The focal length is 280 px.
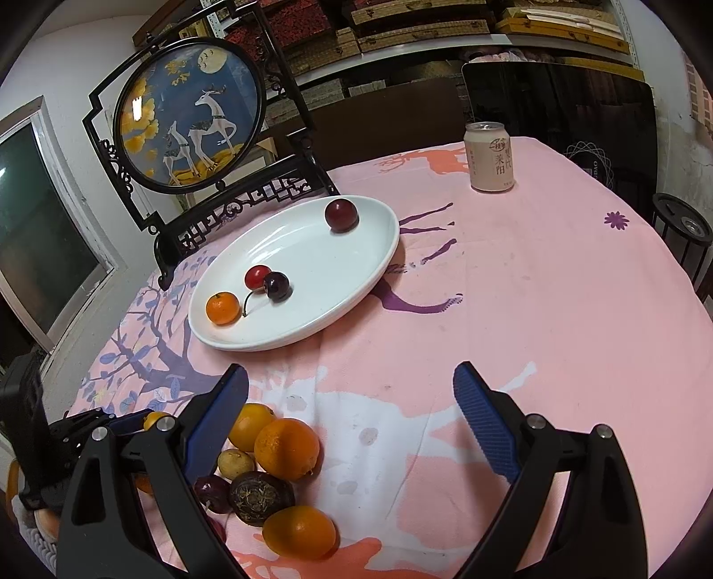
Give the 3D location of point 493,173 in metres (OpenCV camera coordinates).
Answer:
(0.184, -0.153, 0.301)

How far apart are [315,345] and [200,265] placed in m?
0.34

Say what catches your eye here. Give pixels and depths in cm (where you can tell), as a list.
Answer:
- dark cherry (276, 286): 27.2 cm
- white oval plate (357, 276)
- drink can (489, 157): 28.8 cm
- small orange mandarin (222, 307): 26.5 cm
- red cherry (257, 276): 28.8 cm
- dark red plum (341, 215): 32.8 cm

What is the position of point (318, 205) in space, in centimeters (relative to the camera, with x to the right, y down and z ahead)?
(-4.9, -12.3, 38.0)

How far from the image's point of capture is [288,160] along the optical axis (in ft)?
1.51

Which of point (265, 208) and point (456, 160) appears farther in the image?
point (265, 208)

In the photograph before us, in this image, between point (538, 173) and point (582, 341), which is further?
point (538, 173)

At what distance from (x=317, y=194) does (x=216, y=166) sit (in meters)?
0.20

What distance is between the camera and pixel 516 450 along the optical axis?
0.193ft

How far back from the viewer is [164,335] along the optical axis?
325 mm

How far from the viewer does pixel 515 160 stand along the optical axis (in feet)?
1.23

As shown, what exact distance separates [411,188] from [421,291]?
8.95 inches

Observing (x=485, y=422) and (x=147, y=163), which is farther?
(x=147, y=163)

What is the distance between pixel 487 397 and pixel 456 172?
0.42m

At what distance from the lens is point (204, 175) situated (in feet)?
1.40

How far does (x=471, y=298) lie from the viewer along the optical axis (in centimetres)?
21.0

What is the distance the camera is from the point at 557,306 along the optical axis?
170mm

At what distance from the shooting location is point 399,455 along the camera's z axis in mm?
142
